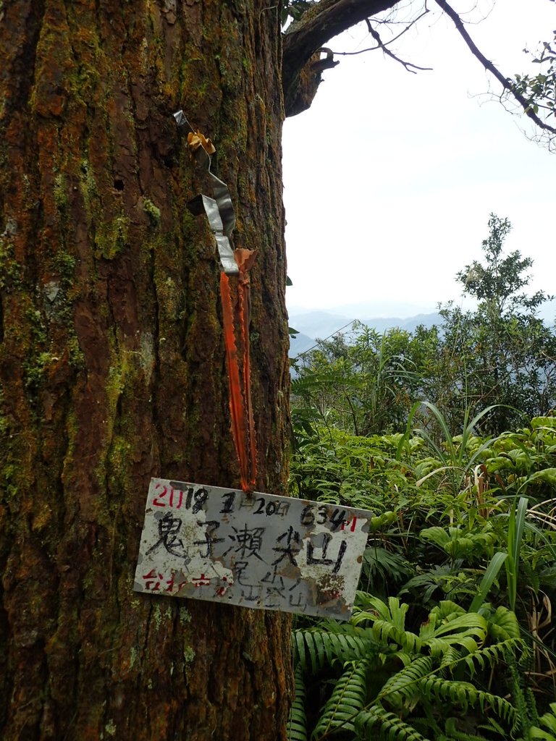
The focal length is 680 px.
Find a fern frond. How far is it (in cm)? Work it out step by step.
Location: (465, 697)
Edge pixels: (419, 682), (515, 712)
Size in the image = √((515 − 419)² + (712 − 682)²) = 101 px
Physical size ≈ 21.6 cm
Depth = focal length × physical size / size in the image = 680 × 21.6 / 101 = 145.4 cm
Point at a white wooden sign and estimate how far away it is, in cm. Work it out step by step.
Location: (251, 550)
Edge pixels: (142, 534), (360, 563)
Size in the image = √((360 − 142)² + (563 − 534)²) = 220 px
Physical size ≈ 33.6 cm
Depth = focal length × physical size / size in the image = 680 × 33.6 / 220 = 103.9 cm
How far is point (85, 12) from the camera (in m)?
1.01
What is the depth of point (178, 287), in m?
1.04
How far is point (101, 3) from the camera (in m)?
1.02
